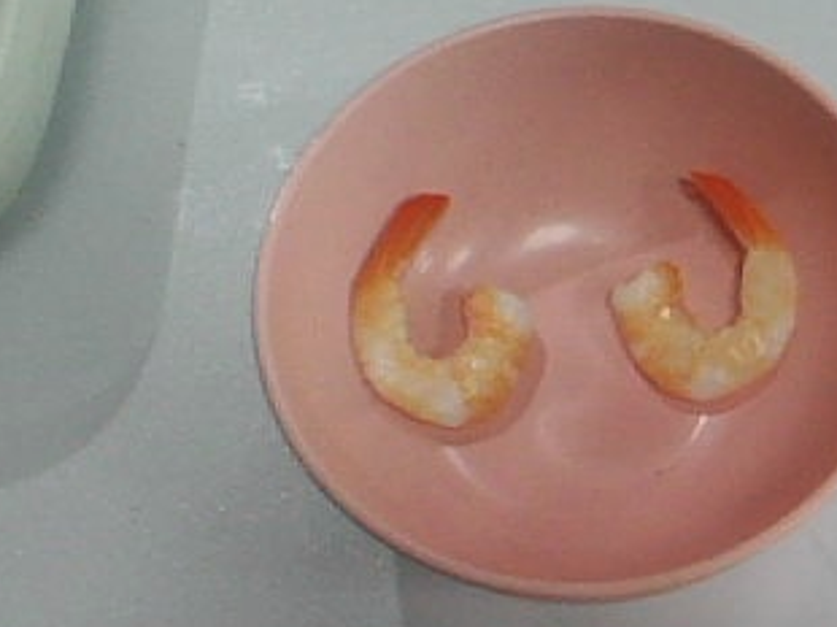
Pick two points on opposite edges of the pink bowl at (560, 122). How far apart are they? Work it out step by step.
Actual size ≈ 13.5 cm
Opposite edges: (364, 523), (805, 81)
Size in pixels = √((805 − 364)² + (523 − 81)²) = 624 px
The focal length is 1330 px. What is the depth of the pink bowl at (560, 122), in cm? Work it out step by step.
Distance from the camera = focal length × actual size / size in pixels = 1330 × 13.5 / 624 = 28.8 cm
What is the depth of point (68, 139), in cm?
36.0
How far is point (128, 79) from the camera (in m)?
0.37
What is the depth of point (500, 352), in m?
0.32
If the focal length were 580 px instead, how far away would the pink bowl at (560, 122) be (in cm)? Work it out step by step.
Distance from the camera = focal length × actual size / size in pixels = 580 × 13.5 / 624 = 12.5 cm
